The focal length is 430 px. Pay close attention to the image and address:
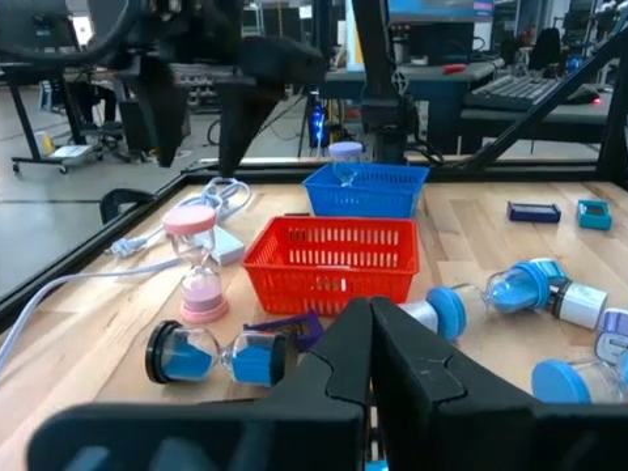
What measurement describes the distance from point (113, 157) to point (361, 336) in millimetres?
4896

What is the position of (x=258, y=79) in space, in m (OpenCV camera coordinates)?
(-0.038, -0.106, 0.290)

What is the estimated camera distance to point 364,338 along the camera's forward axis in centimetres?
7.9

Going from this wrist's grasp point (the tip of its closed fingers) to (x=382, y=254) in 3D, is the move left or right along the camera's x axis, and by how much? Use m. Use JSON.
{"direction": "right", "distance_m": 0.058}

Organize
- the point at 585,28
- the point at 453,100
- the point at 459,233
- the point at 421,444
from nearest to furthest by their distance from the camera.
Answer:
the point at 421,444, the point at 459,233, the point at 453,100, the point at 585,28

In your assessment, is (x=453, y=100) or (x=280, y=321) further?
(x=453, y=100)

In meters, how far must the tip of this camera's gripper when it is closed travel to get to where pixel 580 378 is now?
0.209

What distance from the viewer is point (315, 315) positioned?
0.363 meters

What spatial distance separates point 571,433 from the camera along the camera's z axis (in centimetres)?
3.4

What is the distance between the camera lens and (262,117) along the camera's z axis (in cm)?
32.9

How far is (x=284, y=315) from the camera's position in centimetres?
38.9

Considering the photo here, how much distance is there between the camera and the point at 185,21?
0.922ft

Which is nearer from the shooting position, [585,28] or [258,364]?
[258,364]

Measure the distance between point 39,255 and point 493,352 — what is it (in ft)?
9.183

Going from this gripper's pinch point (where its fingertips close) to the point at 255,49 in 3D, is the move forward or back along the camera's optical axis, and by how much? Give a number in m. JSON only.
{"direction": "forward", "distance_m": 0.171}

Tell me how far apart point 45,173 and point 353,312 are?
4.742 metres

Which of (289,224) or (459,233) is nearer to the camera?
(289,224)

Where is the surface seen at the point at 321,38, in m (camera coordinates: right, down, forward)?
(0.020, -0.527, 1.136)

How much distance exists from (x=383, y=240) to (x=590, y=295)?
19.3 centimetres

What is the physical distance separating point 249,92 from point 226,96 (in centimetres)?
1.6

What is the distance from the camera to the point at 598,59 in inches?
24.29

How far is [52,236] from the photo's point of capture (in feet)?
9.086

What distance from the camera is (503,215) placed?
577 millimetres

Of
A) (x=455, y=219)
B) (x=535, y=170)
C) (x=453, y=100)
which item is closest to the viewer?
(x=455, y=219)

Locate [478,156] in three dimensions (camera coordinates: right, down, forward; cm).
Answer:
(27.6, -13.3, 70.1)

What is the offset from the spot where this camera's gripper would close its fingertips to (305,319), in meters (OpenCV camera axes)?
(-0.022, 0.052, 0.251)

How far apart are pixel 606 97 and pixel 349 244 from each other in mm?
904
